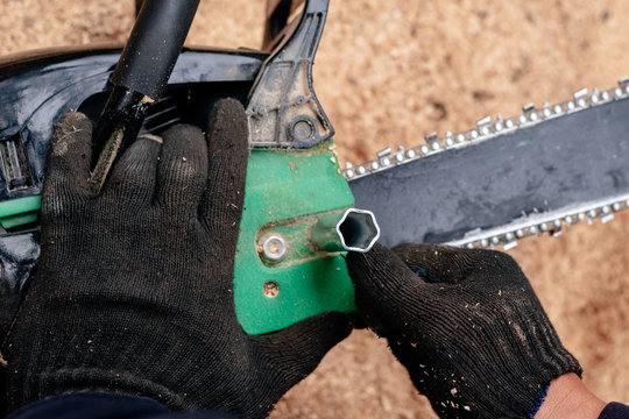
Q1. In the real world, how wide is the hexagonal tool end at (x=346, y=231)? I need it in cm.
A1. ~2.1 cm

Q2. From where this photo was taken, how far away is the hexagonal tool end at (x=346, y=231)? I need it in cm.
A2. ~49.2 cm

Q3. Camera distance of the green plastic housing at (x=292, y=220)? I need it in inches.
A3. ~20.7 in

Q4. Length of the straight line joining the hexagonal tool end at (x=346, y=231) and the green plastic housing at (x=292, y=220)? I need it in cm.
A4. ~4.5 cm

